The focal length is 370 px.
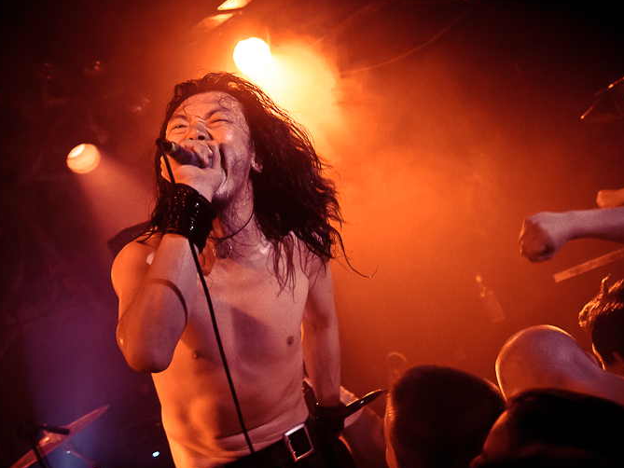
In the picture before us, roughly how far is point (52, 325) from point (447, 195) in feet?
16.0

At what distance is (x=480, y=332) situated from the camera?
161 inches

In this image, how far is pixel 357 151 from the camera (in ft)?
15.0

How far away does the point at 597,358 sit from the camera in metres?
2.15

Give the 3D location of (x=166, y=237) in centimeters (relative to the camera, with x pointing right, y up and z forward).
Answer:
(-47, -1, 121)

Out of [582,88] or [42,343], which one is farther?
[42,343]

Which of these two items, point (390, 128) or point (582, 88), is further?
point (390, 128)

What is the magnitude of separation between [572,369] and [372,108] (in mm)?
3859

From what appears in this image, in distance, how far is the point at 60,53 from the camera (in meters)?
3.44

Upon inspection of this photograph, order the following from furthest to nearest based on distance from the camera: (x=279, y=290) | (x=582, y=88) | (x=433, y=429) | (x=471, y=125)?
(x=471, y=125) > (x=582, y=88) > (x=279, y=290) > (x=433, y=429)

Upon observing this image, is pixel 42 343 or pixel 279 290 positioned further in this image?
pixel 42 343

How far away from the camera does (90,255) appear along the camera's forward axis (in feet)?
14.5

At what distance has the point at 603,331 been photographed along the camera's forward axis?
1.78 m

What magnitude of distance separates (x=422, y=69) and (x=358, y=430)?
3801 mm

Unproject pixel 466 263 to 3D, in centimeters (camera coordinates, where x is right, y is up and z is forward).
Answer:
(182, -35, 421)

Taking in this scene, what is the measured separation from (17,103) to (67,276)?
74.4 inches

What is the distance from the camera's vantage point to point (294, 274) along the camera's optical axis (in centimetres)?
182

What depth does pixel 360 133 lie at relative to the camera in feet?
14.8

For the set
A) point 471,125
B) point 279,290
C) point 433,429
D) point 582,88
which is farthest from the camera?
point 471,125

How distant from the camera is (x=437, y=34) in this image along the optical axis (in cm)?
394

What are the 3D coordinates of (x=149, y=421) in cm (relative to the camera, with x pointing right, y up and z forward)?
(-186, -216, 430)

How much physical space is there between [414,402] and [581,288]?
3.43 meters

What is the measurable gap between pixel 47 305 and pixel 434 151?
15.9 feet
